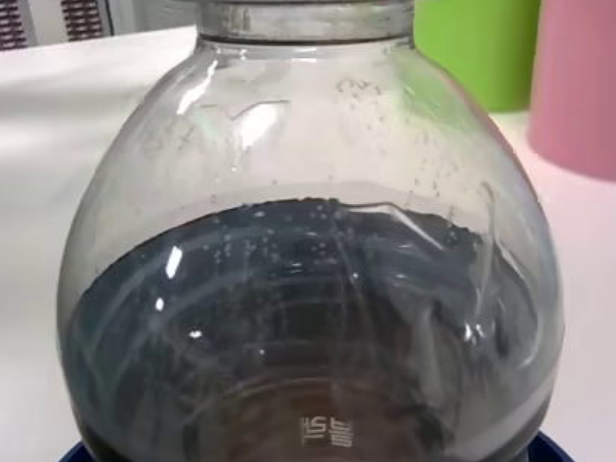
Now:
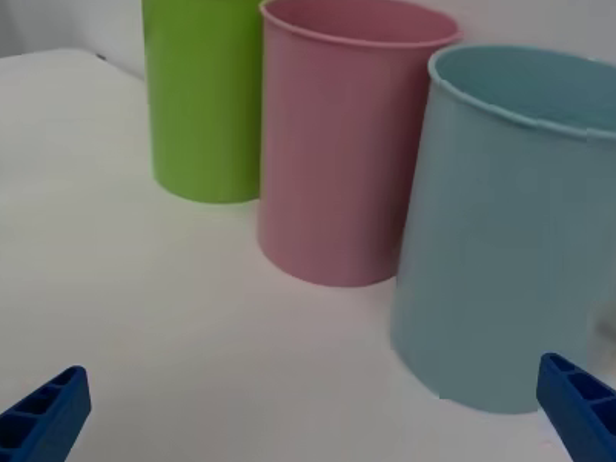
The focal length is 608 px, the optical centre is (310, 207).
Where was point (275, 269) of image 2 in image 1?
[551, 165]
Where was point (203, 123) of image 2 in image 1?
[469, 15]
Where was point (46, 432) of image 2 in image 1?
on the gripper
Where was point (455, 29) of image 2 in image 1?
out of view
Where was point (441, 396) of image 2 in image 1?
out of view
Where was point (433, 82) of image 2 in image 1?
out of view
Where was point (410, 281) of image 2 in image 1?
out of view
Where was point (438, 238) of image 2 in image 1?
out of view
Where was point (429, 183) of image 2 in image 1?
out of view
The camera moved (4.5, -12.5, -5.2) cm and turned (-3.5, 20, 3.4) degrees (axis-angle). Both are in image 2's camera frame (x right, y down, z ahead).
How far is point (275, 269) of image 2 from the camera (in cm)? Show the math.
Match in image 1: (551, 165)
Lens distortion: small
Corrected for the turn = (551, 165) rotated by (3.5, -20, -3.4) degrees = (324, 124)
Shift in y = 124 - 269 = -145 px
Pixels from centre = 124 - 207 = -83 px
Depth = (focal length * move down - pixels from centre * move ahead) / shift = (608 * (-12.5) - (-83) * (-5.2)) / (-145) = (-7600 - 431.6) / (-145) = -8031.6 / (-145) = 55.4 cm
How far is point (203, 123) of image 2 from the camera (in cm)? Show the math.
Match in image 1: (469, 15)
Lens distortion: small
Corrected for the turn = (469, 15) rotated by (3.5, -20, -3.4) degrees = (242, -24)
Shift in y = -24 - 123 = -147 px
Pixels from centre = -24 - 207 = -231 px
Depth = (focal length * move down - pixels from centre * move ahead) / shift = (608 * (-12.5) - (-231) * (-5.2)) / (-147) = (-7600 - 1201.2) / (-147) = -8801.2 / (-147) = 59.9 cm
